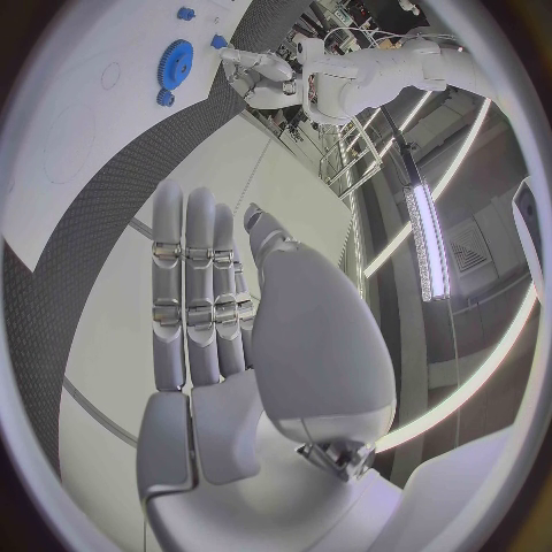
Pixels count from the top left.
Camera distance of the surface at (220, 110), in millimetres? 348
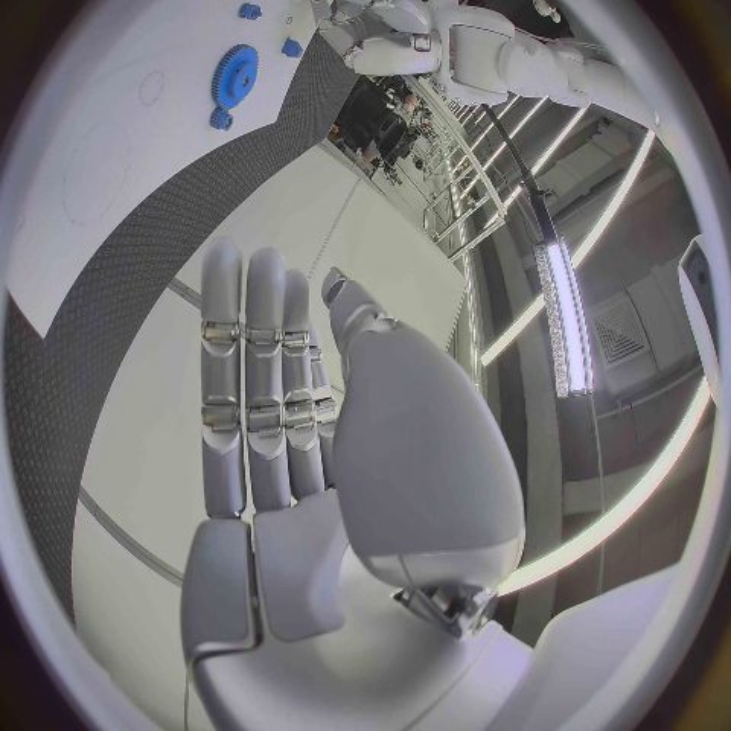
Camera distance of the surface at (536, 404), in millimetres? 1611
